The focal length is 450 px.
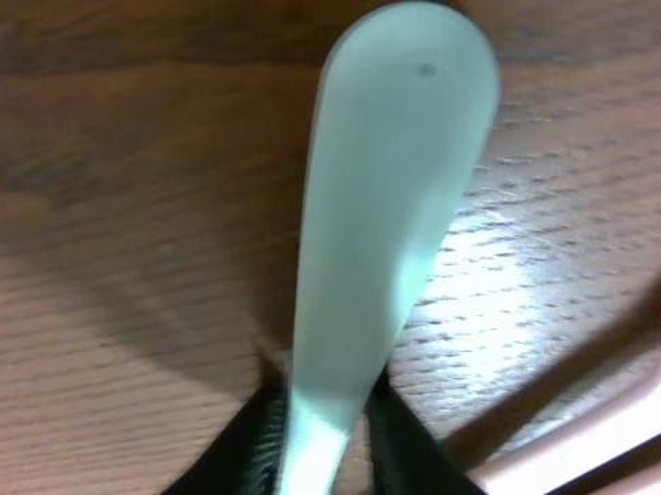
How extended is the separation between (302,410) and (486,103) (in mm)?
69

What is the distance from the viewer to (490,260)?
78 mm

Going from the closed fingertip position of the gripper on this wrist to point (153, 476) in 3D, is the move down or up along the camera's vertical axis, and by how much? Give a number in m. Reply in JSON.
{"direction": "down", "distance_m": 0.024}

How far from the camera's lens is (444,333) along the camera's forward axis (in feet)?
0.284

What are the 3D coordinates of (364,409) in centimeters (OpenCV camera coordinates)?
(0.7, 3.4, 9.5)

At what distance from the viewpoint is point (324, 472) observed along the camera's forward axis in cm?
10.4

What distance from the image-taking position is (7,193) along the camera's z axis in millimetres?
69

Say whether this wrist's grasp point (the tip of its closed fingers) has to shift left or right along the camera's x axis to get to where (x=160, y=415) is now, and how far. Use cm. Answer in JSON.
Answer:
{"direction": "left", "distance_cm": 3.5}

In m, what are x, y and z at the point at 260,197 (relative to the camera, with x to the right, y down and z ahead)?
(-0.011, -0.008, 0.070)

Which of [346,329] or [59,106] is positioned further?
[346,329]

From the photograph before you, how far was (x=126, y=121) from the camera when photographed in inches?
2.49

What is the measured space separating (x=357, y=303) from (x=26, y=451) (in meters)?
0.091

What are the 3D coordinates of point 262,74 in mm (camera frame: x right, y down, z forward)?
(-9, -24, 61)

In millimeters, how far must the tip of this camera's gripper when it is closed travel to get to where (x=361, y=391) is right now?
11

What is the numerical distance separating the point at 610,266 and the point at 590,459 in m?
0.046

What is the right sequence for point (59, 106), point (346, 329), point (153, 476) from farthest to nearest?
point (153, 476) → point (346, 329) → point (59, 106)

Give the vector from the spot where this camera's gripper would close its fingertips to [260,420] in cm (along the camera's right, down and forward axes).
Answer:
(-0.8, -0.5, -2.1)

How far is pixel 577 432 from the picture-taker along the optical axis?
93 mm

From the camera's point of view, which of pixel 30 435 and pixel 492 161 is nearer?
pixel 492 161

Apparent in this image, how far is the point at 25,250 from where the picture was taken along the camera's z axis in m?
0.074

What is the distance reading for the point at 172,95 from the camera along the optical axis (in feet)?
0.202

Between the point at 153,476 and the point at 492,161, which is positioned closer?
the point at 492,161

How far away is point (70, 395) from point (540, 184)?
10.1 centimetres

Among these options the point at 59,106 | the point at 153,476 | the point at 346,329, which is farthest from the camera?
the point at 153,476

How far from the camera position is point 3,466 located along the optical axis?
10.8 cm

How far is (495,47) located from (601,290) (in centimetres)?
4.9

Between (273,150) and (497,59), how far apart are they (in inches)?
1.31
